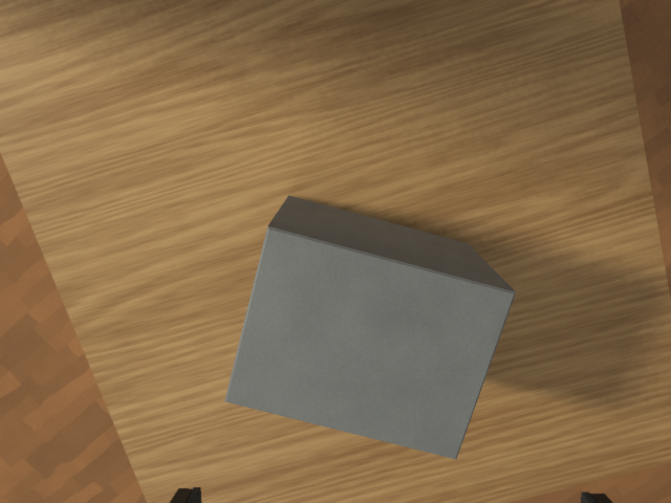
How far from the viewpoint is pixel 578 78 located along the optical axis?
0.271 m

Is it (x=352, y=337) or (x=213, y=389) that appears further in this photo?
(x=213, y=389)

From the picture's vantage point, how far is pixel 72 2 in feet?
0.872

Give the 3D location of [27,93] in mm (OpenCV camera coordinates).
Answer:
(-146, -75, 275)

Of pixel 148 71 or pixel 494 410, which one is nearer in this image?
pixel 148 71

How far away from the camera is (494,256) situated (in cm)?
29.0

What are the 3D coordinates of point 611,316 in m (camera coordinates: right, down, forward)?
(0.141, 0.033, 0.297)

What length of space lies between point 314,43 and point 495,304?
0.479 feet

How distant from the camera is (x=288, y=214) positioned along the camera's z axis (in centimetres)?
23.6

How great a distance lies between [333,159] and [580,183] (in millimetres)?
120

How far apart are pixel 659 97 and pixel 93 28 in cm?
26.5

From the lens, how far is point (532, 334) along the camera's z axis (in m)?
0.300

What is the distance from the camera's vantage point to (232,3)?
26.5 centimetres

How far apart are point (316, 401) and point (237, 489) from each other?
0.137 m

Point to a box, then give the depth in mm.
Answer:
[368,328], 212 mm

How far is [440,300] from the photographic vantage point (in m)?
0.209

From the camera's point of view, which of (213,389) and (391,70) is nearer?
(391,70)

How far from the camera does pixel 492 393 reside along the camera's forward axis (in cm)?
30.7
